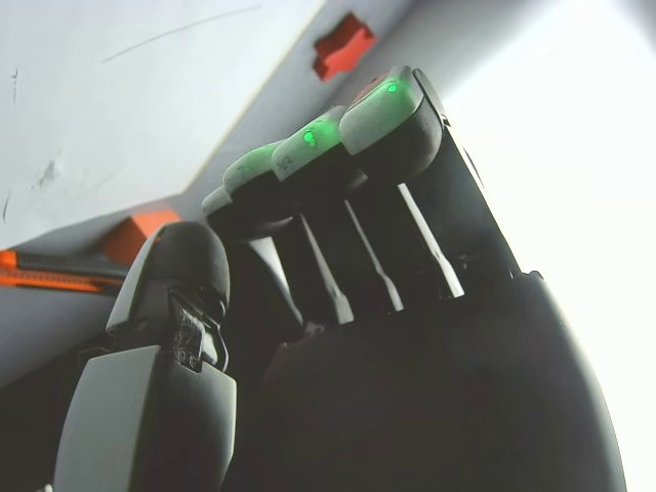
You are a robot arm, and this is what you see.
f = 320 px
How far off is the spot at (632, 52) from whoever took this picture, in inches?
Its depth is about 11.4 in.
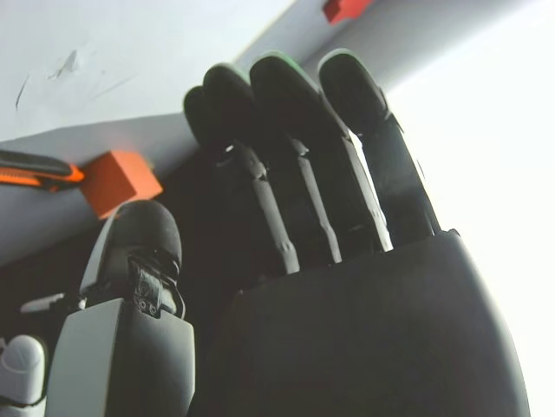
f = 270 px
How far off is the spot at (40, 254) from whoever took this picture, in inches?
Its depth is about 21.3 in.
